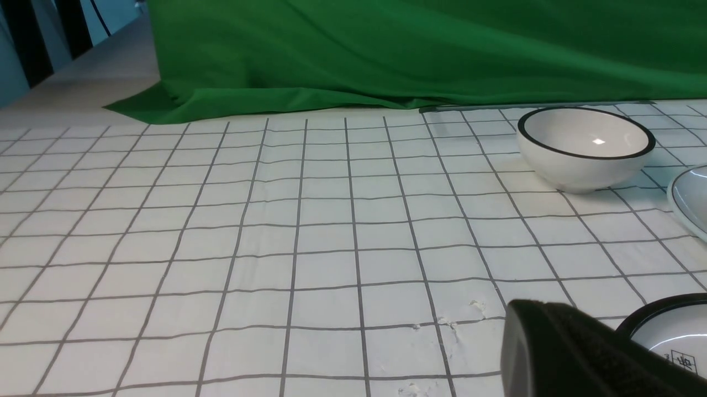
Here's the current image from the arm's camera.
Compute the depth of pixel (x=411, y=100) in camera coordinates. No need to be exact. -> 0.64 m.
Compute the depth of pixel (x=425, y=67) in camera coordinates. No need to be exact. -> 0.61 m.
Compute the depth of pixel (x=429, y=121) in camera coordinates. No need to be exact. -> 0.60 m.
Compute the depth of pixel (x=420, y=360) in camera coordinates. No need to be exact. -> 0.30 m.
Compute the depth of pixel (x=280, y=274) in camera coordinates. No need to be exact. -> 0.37 m.
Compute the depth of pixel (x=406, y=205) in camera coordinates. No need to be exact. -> 0.44 m.
